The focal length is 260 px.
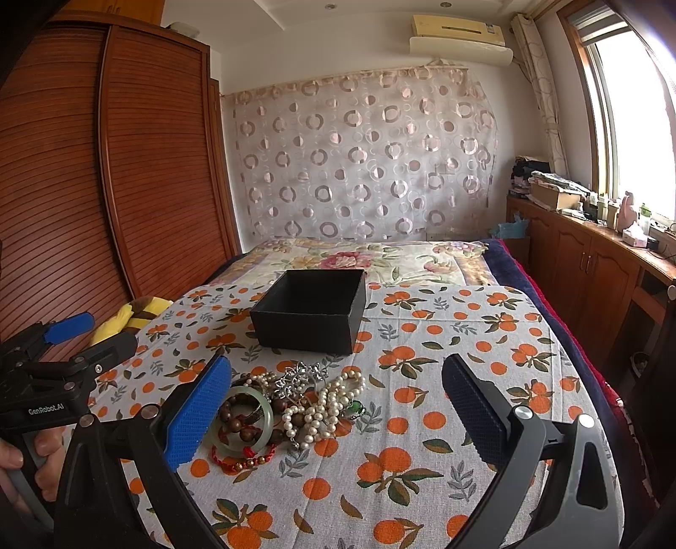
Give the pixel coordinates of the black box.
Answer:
(311, 311)

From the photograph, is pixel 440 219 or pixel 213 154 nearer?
pixel 213 154

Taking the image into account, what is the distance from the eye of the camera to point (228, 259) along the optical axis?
1.442 m

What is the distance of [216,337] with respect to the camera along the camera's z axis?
1.176 ft

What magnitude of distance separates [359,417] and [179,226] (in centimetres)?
117.8

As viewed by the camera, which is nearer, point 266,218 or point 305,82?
point 305,82

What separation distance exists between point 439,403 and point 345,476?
11.4 cm

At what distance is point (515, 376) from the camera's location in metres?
0.224

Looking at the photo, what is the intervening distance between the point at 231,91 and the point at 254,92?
0.259 metres

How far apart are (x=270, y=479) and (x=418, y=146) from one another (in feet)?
7.191

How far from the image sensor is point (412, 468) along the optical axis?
16.4cm

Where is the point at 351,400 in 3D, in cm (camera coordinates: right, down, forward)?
(1.4, 11.1, 23.2)

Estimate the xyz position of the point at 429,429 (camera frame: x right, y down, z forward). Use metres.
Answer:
(0.082, 0.129, 0.196)

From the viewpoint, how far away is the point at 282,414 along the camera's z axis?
22.7 cm

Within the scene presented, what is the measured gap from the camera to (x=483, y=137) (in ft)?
5.335

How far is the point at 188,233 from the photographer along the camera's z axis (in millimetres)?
1100

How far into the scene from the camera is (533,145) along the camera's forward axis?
1.515 metres

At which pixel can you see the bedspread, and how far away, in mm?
(422, 380), 252 mm

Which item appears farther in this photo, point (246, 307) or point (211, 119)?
point (211, 119)
